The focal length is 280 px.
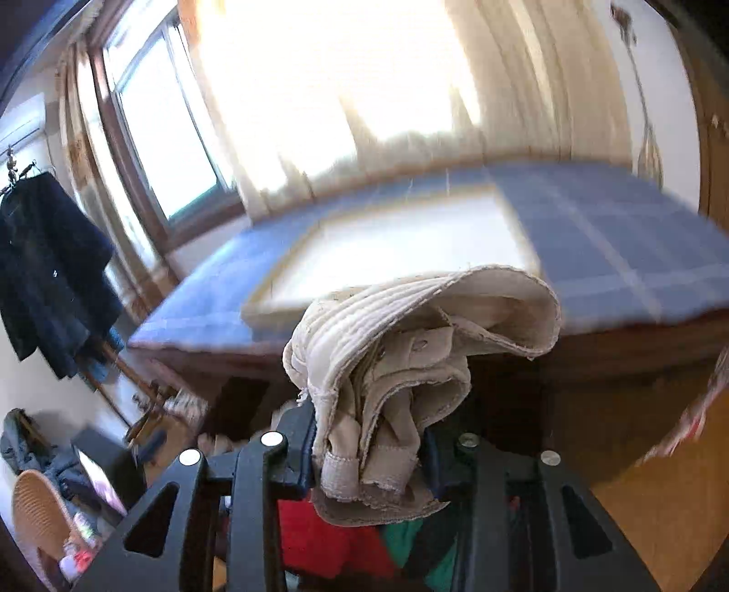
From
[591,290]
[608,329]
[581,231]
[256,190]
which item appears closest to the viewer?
[608,329]

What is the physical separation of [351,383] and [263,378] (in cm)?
29.4

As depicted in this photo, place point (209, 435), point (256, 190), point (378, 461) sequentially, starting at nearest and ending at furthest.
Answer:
point (378, 461) → point (209, 435) → point (256, 190)

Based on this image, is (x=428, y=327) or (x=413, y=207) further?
(x=413, y=207)

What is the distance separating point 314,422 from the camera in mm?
86

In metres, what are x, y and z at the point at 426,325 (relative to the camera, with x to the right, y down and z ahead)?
(0.018, 0.004, 0.084)

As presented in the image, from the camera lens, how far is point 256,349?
0.954 feet

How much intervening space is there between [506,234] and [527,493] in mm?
314

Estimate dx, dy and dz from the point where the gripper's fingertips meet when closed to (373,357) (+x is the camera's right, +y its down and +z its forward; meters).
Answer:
(0.001, -0.024, -0.049)

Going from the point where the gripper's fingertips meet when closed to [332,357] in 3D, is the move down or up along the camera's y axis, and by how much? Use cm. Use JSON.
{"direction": "up", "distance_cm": 2.5}

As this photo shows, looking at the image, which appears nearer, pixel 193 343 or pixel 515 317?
pixel 515 317

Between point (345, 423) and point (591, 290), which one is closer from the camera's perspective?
point (345, 423)

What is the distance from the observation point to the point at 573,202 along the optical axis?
0.319m

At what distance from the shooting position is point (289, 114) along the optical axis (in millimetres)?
591

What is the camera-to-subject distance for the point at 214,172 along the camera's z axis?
88.5cm

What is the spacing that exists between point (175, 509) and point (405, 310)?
0.260 feet

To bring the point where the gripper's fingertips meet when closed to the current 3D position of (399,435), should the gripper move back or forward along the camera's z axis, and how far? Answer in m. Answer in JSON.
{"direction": "back", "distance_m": 0.054}

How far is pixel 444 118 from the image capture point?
0.523 metres

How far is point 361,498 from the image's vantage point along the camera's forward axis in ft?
0.236

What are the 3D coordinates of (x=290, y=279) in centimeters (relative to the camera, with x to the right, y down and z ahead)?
(-11.0, -4.9, 38.7)

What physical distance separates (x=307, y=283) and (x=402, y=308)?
0.308m

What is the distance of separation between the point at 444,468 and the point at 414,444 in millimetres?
12

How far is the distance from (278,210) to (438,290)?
35.20 inches

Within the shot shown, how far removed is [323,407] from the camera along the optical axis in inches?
2.92

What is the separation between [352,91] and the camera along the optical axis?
522mm

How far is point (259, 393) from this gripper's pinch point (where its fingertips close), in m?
0.372

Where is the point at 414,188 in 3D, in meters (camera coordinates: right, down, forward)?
(0.107, -0.285, 0.584)
